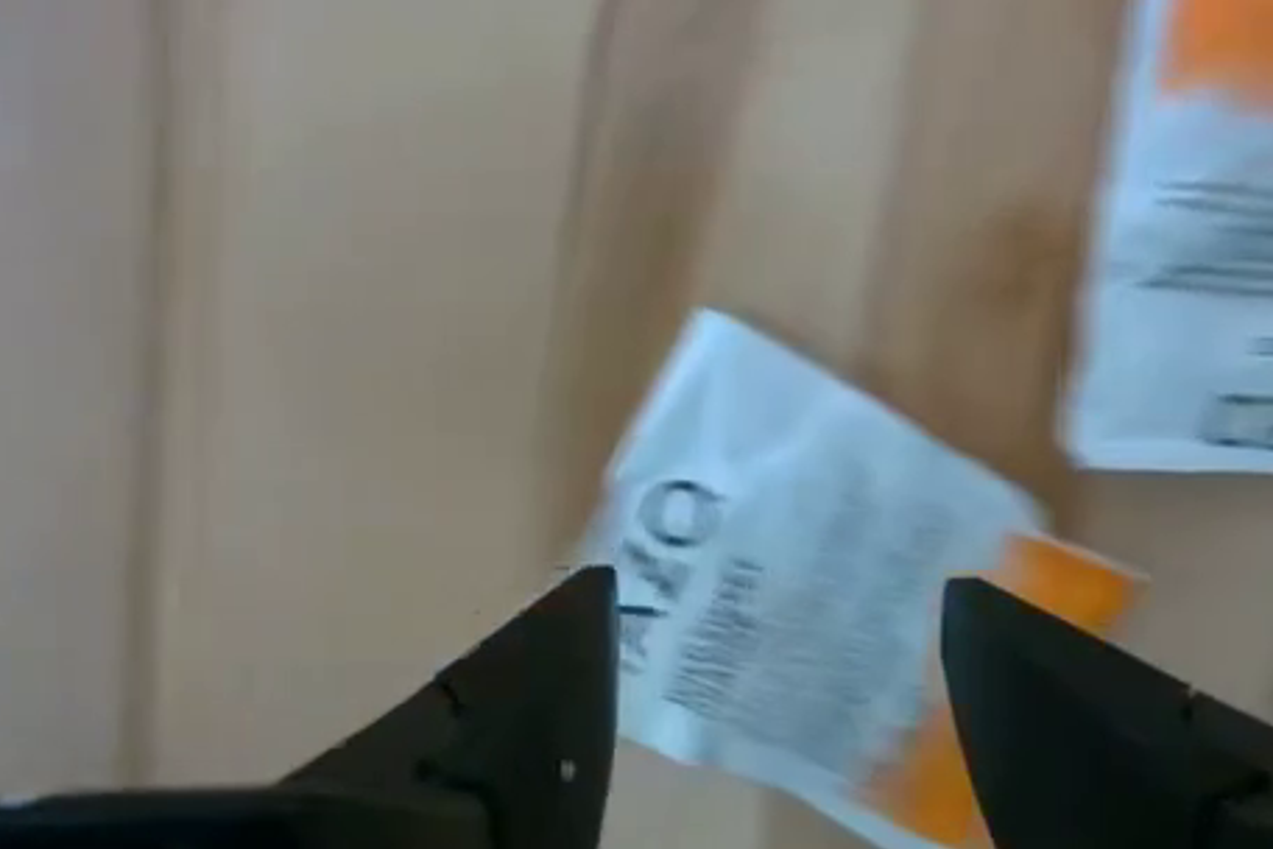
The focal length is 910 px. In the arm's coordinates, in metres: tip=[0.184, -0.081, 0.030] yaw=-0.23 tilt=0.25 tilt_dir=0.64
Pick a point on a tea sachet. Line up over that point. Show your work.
Tea sachet: pixel (819, 615)
Spot straight below the gripper: (745, 549)
Gap right in the picture ≈ 0.012 m
Gap up in the picture ≈ -0.012 m
Picture right, in the arm's axes = (cos(yaw), sin(yaw)) = (cos(-0.23), sin(-0.23)) = (0.974, -0.228)
Picture up, in the arm's axes = (-sin(yaw), cos(yaw)) = (0.228, 0.974)
Move = gap right × picture right + gap up × picture up = 0.012 × (0.974, -0.228) + (-0.012) × (0.228, 0.974) = (0.009, -0.014) m
New position = tip + move = (0.184, -0.081) + (0.009, -0.014) = (0.193, -0.095) m
Length of the move = √(0.009² + (-0.014)²) = 0.017 m
Lined up before moving (within 0.02 m)? 0.017 < 0.02, so yes
